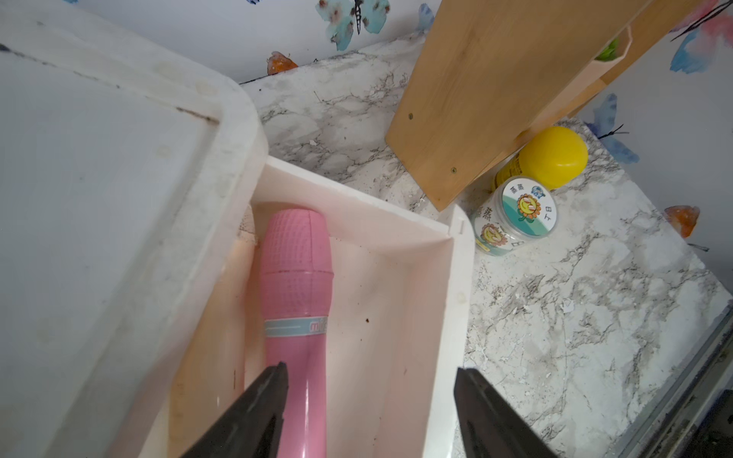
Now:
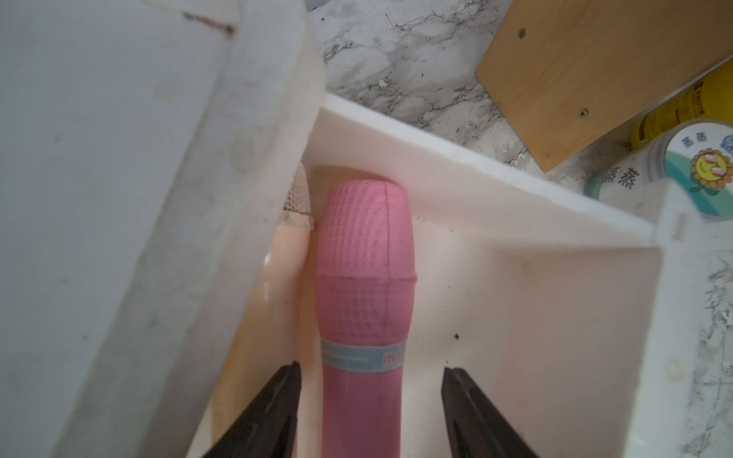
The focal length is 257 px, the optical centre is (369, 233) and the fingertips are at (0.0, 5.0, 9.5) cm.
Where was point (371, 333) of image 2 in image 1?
[300, 308]
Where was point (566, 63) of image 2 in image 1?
[437, 138]
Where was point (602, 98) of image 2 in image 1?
[462, 161]
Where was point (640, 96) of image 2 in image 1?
[481, 161]
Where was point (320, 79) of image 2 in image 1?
[265, 148]
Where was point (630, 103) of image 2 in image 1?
[477, 165]
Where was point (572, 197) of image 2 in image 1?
[409, 213]
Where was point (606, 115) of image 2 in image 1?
[466, 172]
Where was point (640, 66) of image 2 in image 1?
[474, 144]
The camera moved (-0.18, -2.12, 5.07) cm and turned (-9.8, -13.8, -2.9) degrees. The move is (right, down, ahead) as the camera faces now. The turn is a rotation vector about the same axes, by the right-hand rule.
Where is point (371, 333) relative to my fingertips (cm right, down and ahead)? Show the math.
Match in image 1: (300, 308)
Lens distortion: small
Without the rotation = (300, 308) rotated by (9.8, 13.8, 2.9) degrees = (362, 258)
Shift in y = 258 - 333 = -75 px
Pixels from centre = 258 - 233 = 25 px
Depth = (focal length * move down - pixels from centre * move ahead) / shift = (257 * (-2.12) - 25 * 5.07) / (-75) = (-544.84 - 126.75) / (-75) = -671.59 / (-75) = 9.0 cm
Right of the camera: about 0.1 cm
Down from the camera: about 3.3 cm
Offset = (right, down, depth) - fingertips = (0.1, 3.3, 9.0) - (0.0, 5.0, 9.5) = (0.1, -1.7, -0.5) cm
Between the fingers? no
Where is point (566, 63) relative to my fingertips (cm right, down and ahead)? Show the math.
Match in image 1: (437, 138)
Lens distortion: small
Without the rotation = (437, 138) rotated by (9.8, 13.8, 2.9) degrees = (527, 76)
Shift in x = 527 - 566 = -39 px
Pixels from centre = 527 - 369 = 158 px
Depth = (focal length * move right - pixels from centre * move ahead) / shift = (257 * (-0.18) - 158 * 5.07) / (-39) = (-46.26 - 801.06) / (-39) = -847.32 / (-39) = 21.7 cm
Right of the camera: about 16.7 cm
Down from the camera: about -13.5 cm
Offset = (right, down, depth) - fingertips = (16.7, -13.5, 21.7) - (0.0, 5.0, 9.5) = (16.7, -18.5, 12.2) cm
Between the fingers? no
